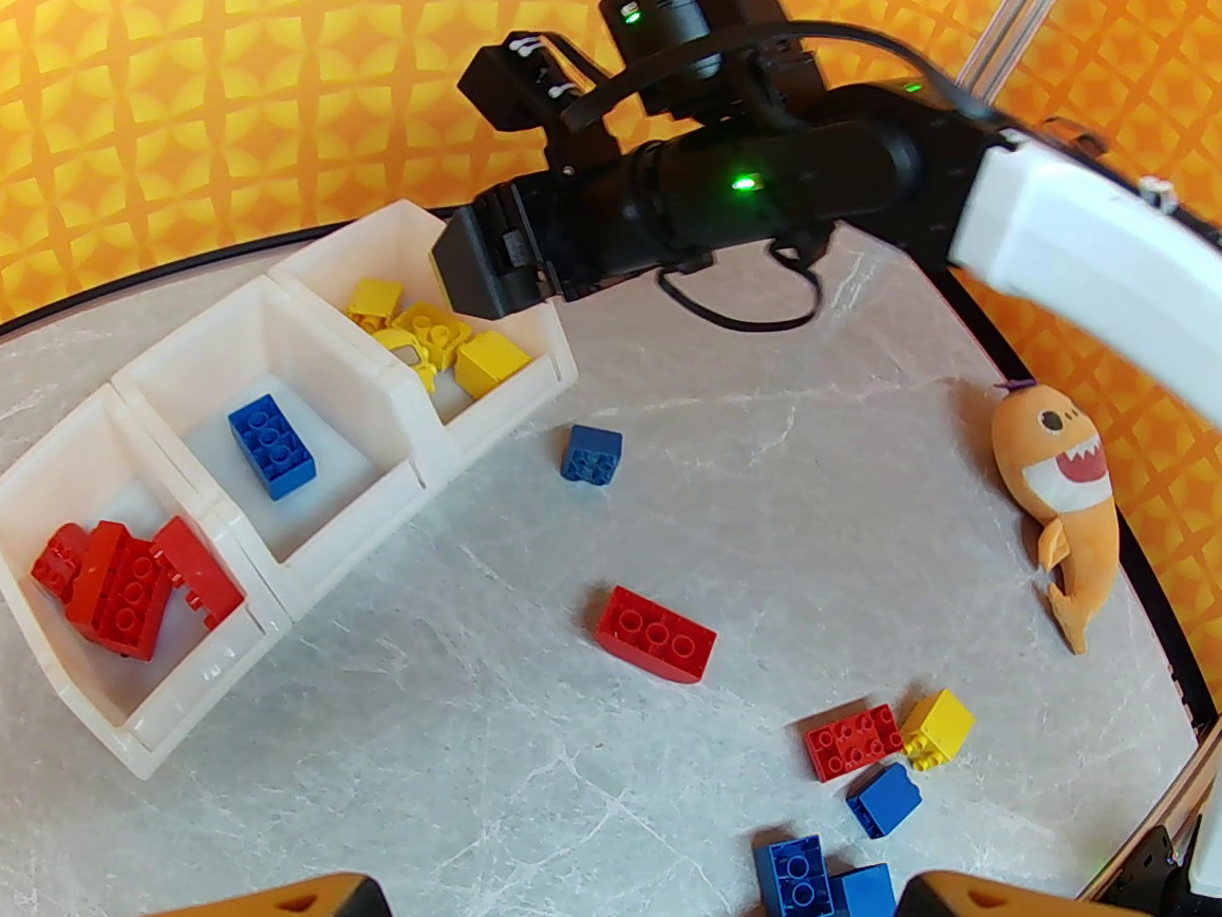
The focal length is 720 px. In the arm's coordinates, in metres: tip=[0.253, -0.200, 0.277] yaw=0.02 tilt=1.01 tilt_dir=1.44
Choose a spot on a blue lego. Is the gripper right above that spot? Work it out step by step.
Blue lego: at (264, 432)
Spot straight below the gripper: (466, 905)
Offset right in the picture ≈ -0.145 m
Offset up in the picture ≈ 0.253 m
Picture right, in the arm's axes = (cos(yaw), sin(yaw)) = (cos(0.02), sin(0.02)) = (1.000, 0.020)
Picture up, in the arm's axes = (-sin(yaw), cos(yaw)) = (-0.020, 1.000)
Move = offset right × picture right + offset up × picture up = -0.145 × (1.000, 0.020) + 0.253 × (-0.020, 1.000) = (-0.150, 0.250) m
Goal = tip + move = (0.253, -0.200) + (-0.150, 0.250) = (0.103, 0.050) m
Length of the move = √((-0.150)² + 0.250²) = 0.292 m
Lined up (within 0.02 m)? 0.292 ≥ 0.02, so no
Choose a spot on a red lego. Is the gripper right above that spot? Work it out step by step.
Red lego: at (635, 631)
Spot straight below the gripper: (466, 905)
Offset right in the picture ≈ 0.085 m
Offset up in the picture ≈ 0.149 m
Picture right, in the arm's axes = (cos(yaw), sin(yaw)) = (cos(0.02), sin(0.02)) = (1.000, 0.020)
Picture up, in the arm's axes = (-sin(yaw), cos(yaw)) = (-0.020, 1.000)
Move = offset right × picture right + offset up × picture up = 0.085 × (1.000, 0.020) + 0.149 × (-0.020, 1.000) = (0.082, 0.151) m
Goal = tip + move = (0.253, -0.200) + (0.082, 0.151) = (0.335, -0.049) m
Length of the move = √(0.082² + 0.151²) = 0.172 m
Lined up (within 0.02 m)? 0.172 ≥ 0.02, so no
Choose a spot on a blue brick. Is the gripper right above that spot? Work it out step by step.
Blue brick: at (879, 804)
Spot straight below the gripper: (466, 905)
Offset right in the picture ≈ 0.234 m
Offset up in the picture ≈ 0.050 m
Picture right, in the arm's axes = (cos(yaw), sin(yaw)) = (cos(0.02), sin(0.02)) = (1.000, 0.020)
Picture up, in the arm's axes = (-sin(yaw), cos(yaw)) = (-0.020, 1.000)
Move = offset right × picture right + offset up × picture up = 0.234 × (1.000, 0.020) + 0.050 × (-0.020, 1.000) = (0.233, 0.055) m
Goal = tip + move = (0.253, -0.200) + (0.233, 0.055) = (0.486, -0.145) m
Length of the move = √(0.233² + 0.055²) = 0.239 m
Lined up (within 0.02 m)? 0.239 ≥ 0.02, so no
